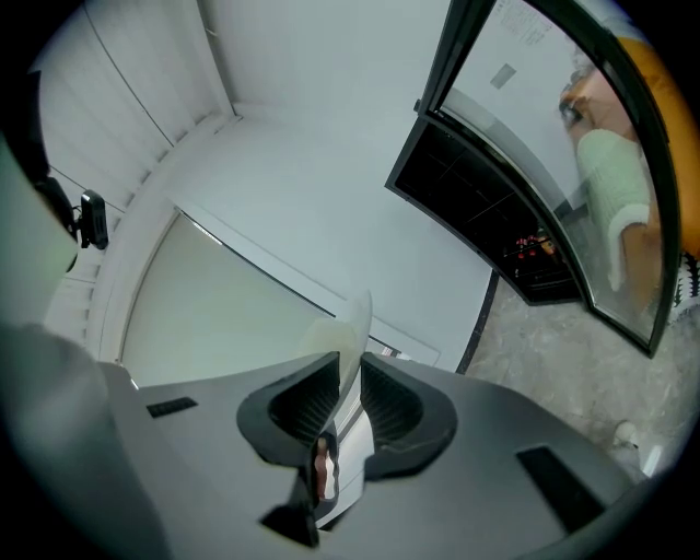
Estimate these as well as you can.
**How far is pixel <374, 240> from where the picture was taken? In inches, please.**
about 34.4 in

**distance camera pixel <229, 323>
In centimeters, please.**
about 74.2 cm

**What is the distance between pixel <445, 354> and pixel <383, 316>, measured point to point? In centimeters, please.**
about 43.9 cm

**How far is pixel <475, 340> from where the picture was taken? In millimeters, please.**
about 832 mm

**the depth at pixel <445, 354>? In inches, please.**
about 31.5 in

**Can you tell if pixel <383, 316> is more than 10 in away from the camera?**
yes

